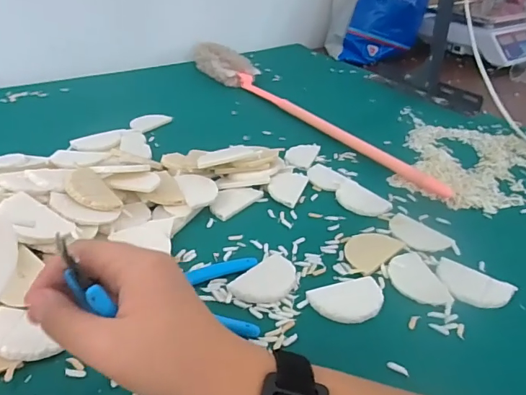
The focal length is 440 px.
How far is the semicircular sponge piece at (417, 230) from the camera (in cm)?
48.7
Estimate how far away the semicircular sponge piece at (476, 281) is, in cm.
41.8
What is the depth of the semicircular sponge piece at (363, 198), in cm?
54.0
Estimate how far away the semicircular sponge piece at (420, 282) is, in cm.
42.5
